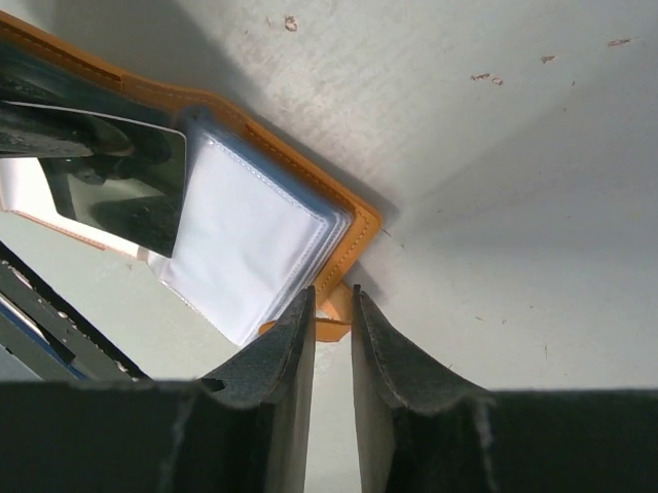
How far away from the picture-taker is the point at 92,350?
1.035ft

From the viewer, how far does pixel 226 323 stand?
20.4cm

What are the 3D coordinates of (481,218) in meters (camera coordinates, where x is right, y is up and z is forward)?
(0.049, 0.009, 0.142)

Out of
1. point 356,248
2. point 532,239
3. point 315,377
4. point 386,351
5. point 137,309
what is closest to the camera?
point 386,351

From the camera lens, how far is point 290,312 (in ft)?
0.39

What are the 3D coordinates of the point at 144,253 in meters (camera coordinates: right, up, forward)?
(-0.083, -0.003, 0.201)

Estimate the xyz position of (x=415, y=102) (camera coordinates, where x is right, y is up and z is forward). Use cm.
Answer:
(2.5, 4.2, 12.9)

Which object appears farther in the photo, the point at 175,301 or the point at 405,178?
the point at 175,301

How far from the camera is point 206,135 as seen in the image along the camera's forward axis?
15.0cm

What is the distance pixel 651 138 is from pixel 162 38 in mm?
150

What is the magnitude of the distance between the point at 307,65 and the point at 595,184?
91 mm

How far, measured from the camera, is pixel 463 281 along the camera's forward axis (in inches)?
6.27

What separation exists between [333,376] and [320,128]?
0.428ft

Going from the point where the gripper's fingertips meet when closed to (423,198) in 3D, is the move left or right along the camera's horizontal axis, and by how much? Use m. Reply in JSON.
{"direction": "right", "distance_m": 0.030}

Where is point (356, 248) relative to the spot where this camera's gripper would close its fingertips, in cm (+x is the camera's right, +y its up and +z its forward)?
(0.9, 1.6, 1.2)

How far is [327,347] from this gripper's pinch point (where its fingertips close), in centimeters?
7.1

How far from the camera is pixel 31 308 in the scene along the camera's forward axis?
0.31 m

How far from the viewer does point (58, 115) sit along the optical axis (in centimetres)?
13.4

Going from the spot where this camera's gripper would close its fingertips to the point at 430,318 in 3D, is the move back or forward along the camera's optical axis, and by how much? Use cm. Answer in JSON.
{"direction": "forward", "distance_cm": 2.6}

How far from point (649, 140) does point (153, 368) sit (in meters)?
0.29

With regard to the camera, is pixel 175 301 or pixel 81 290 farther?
pixel 81 290

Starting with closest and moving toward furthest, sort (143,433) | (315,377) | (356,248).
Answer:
1. (143,433)
2. (356,248)
3. (315,377)

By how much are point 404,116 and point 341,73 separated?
0.02 meters

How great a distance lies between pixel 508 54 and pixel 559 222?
5.2 cm

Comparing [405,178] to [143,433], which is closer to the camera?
[143,433]

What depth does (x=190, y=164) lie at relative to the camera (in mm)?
160

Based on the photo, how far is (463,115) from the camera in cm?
12.6
